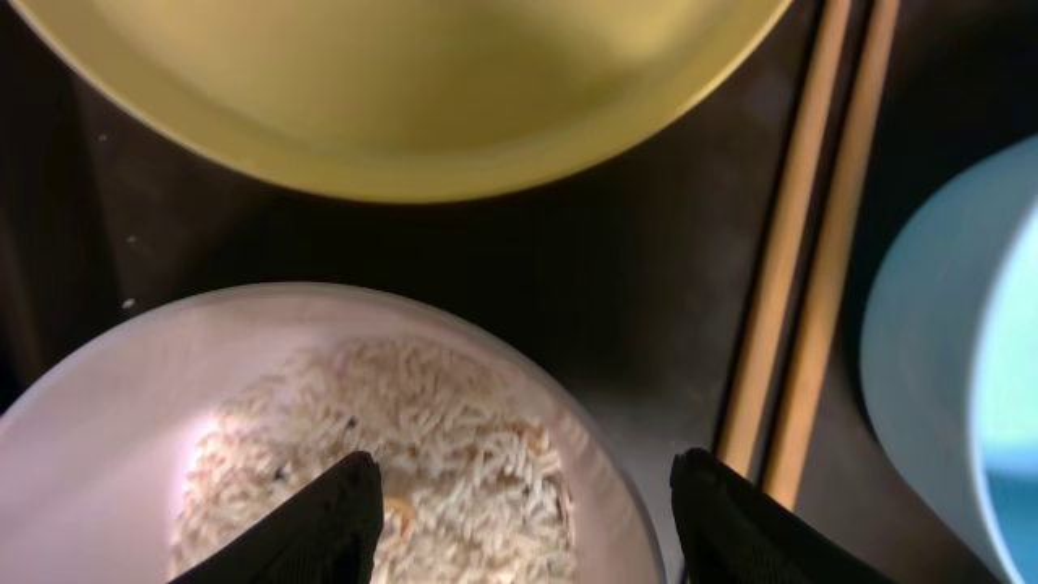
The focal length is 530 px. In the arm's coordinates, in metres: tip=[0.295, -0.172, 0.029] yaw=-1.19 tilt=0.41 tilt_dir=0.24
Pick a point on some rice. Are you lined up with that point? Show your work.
Rice: pixel (398, 398)
Where the gripper would land: (511, 427)
Offset right in the image: about -0.027 m
Offset up in the image: about 0.007 m
Image right, in the arm's axes = (cos(yaw), sin(yaw)) = (cos(-1.19), sin(-1.19)) = (0.372, -0.928)
Image up, in the arm's axes = (-sin(yaw), cos(yaw)) = (0.928, 0.372)
Move = offset right * image right + offset up * image up = -0.027 * (0.372, -0.928) + 0.007 * (0.928, 0.372) = (-0.004, 0.028) m
New position = tip + move = (0.295, -0.172) + (-0.004, 0.028) = (0.291, -0.144) m
Distance to move = sqrt((-0.004)^2 + 0.028^2) = 0.028 m
Lined up (within 0.02 m)? 0.028 >= 0.02, so no
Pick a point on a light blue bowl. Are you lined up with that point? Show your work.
Light blue bowl: pixel (949, 334)
Where the gripper would land: (511, 427)
Offset right in the image: about 0.076 m
Offset up in the image: about 0.027 m
Image right, in the arm's axes = (cos(yaw), sin(yaw)) = (cos(-1.19), sin(-1.19)) = (0.372, -0.928)
Image up, in the arm's axes = (-sin(yaw), cos(yaw)) = (0.928, 0.372)
Move = offset right * image right + offset up * image up = 0.076 * (0.372, -0.928) + 0.027 * (0.928, 0.372) = (0.053, -0.060) m
New position = tip + move = (0.295, -0.172) + (0.053, -0.060) = (0.348, -0.232) m
Distance to move = sqrt(0.053^2 + (-0.060)^2) = 0.080 m
Lined up (within 0.02 m)? 0.080 >= 0.02, so no
